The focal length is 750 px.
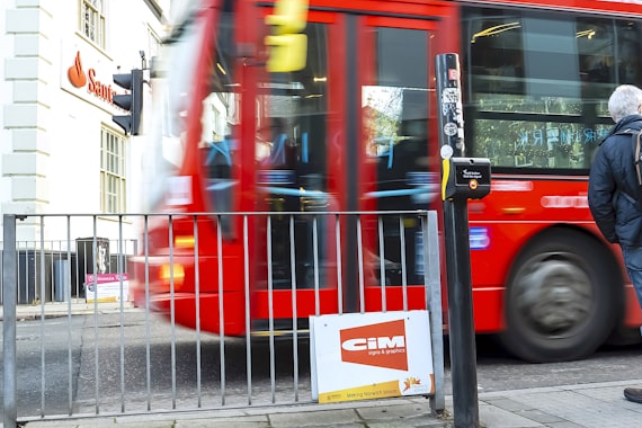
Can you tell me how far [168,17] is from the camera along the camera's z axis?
6.61 m

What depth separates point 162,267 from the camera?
407 cm

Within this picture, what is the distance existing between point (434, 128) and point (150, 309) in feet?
9.11

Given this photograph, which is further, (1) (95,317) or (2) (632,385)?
(2) (632,385)

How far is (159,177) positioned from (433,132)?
2242mm

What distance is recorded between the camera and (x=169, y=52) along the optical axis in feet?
21.0

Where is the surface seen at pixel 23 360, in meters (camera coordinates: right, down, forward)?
(-2.66, 1.32, 6.57)

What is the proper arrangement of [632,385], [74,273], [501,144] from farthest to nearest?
[501,144], [632,385], [74,273]

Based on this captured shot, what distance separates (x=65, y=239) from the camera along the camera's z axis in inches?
167

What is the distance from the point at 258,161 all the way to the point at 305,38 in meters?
0.98

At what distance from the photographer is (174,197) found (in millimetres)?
5628

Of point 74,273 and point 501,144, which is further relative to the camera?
point 501,144

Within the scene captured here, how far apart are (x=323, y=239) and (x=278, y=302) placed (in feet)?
1.59

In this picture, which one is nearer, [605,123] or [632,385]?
[632,385]

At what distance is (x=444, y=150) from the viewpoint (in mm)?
3970

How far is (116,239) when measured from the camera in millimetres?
3895

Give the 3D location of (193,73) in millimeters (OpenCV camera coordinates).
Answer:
(-969, -1063, 5650)

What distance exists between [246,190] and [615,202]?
7.78 feet

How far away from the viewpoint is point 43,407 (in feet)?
12.0

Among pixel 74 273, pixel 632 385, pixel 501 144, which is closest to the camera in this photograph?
pixel 74 273

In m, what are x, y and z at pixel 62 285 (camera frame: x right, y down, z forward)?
(-1.38, 0.38, 3.94)

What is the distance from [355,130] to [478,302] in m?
1.64

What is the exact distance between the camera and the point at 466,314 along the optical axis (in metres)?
4.05
